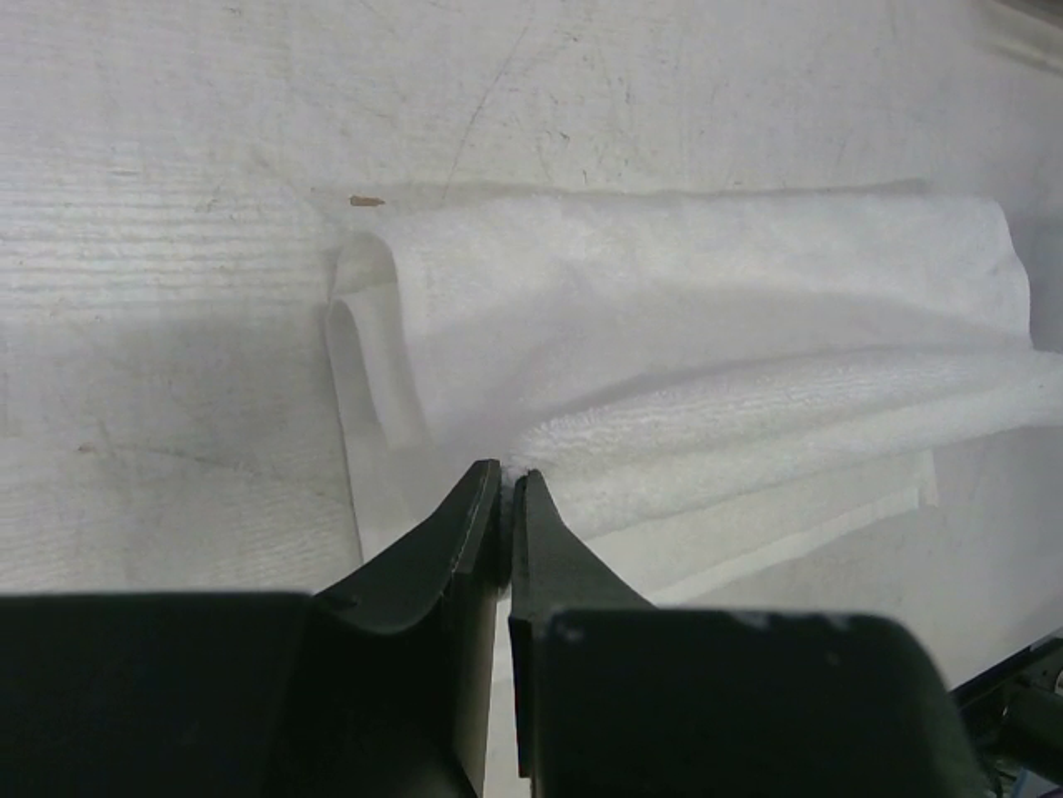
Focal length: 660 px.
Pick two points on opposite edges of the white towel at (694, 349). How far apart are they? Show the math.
True span ≈ 19.2 cm
Endpoints: (693, 198), (697, 584)
Apparent span = √((697 - 693)² + (584 - 198)²) = 386 px
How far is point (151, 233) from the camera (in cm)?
20.7
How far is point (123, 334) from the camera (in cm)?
20.6
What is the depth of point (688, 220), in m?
0.297
